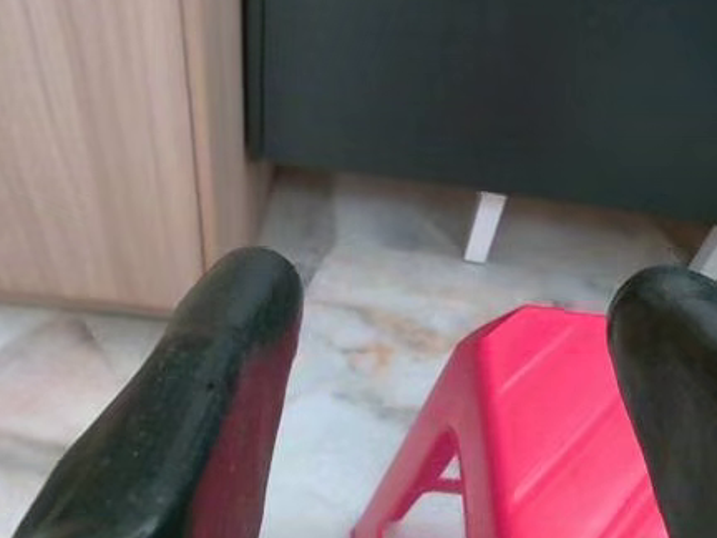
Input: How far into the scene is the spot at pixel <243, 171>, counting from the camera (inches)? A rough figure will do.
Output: Around 35 in.
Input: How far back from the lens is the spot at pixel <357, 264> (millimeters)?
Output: Around 1109 mm.
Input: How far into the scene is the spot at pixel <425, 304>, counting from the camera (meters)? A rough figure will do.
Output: Around 1.06 m.
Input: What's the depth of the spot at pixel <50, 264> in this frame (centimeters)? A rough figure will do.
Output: Around 83 cm.
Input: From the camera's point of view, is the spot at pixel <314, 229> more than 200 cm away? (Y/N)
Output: N.
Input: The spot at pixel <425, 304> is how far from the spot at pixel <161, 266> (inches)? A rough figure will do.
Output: Around 17 in.
